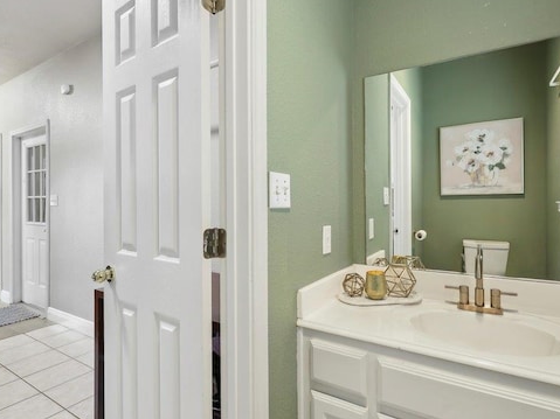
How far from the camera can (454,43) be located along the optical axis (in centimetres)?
137

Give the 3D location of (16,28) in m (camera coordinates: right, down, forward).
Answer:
(-2.37, -1.64, 3.18)

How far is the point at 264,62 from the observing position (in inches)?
41.0

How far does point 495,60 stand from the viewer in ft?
4.31

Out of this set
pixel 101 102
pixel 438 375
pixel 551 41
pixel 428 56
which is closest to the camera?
pixel 438 375

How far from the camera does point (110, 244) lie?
4.58 ft

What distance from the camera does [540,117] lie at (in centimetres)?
128

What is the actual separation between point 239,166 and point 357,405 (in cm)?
83

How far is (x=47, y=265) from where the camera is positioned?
3.93m

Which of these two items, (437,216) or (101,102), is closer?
(437,216)

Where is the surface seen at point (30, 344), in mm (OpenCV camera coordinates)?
(-2191, 1193, 3154)

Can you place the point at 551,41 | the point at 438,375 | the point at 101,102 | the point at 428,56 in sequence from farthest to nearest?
the point at 101,102, the point at 428,56, the point at 551,41, the point at 438,375

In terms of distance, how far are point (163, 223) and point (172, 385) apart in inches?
21.0

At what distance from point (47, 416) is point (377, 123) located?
97.9 inches

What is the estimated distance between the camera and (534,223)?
1291mm

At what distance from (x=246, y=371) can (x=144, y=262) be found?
529 millimetres

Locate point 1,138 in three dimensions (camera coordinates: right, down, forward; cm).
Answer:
(-360, -93, 459)

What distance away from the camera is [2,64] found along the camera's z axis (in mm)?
3977

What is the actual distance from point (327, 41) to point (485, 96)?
686mm

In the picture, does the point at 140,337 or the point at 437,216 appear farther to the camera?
the point at 437,216

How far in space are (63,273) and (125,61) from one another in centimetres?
312

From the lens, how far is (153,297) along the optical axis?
1.21 meters

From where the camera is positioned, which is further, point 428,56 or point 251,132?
point 428,56
